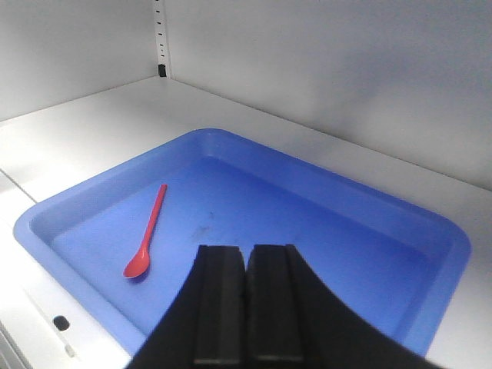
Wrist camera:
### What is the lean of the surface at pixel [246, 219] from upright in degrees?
89

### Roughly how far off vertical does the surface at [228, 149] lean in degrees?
20

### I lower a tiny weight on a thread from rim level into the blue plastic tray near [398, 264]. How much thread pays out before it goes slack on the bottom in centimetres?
2.8

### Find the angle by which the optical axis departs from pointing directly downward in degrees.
55

